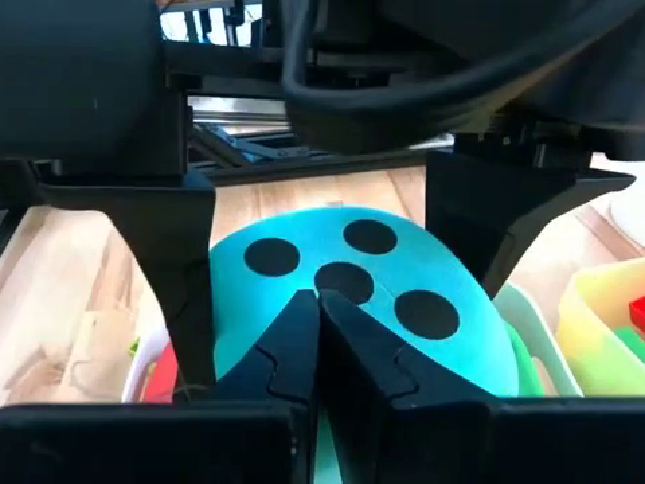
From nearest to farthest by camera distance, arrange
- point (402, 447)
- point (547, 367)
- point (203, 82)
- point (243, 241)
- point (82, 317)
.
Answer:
point (402, 447), point (203, 82), point (243, 241), point (547, 367), point (82, 317)

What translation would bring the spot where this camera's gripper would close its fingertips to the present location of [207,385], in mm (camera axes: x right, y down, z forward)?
(-31, 20, 4)

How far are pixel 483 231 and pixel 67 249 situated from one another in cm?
36.6

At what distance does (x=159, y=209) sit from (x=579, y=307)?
0.240m

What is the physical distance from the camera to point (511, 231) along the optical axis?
5.35 inches

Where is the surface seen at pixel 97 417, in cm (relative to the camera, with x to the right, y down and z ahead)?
(-1.8, 1.4, 3.3)

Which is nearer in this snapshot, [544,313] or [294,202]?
[544,313]

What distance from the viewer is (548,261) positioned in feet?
1.190

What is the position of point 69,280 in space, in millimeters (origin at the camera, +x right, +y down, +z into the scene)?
(-212, 32, 348)

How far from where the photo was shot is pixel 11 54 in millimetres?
56

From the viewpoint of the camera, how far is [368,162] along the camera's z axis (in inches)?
18.09

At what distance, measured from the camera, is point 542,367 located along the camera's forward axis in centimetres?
21.6

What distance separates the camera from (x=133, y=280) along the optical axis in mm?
350

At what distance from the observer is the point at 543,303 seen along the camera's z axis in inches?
13.00

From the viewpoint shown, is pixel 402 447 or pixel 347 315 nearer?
pixel 402 447

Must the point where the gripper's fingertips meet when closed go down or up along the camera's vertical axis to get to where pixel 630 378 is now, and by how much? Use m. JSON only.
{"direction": "down", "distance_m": 0.048}

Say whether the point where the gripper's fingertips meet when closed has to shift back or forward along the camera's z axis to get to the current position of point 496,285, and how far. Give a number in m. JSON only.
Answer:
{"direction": "forward", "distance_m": 0.037}

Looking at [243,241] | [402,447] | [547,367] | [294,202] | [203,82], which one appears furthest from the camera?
[294,202]

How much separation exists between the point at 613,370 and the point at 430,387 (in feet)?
0.728

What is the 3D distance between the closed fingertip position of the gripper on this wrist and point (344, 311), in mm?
18

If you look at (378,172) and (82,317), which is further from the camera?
(378,172)

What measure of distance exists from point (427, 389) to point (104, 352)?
295 millimetres

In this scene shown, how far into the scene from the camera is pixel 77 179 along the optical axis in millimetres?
71

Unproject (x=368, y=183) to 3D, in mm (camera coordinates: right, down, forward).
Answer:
(46, -59, 448)

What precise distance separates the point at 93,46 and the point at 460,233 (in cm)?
12.2

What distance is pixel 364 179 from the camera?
45.2 cm

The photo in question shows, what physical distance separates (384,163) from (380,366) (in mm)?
409
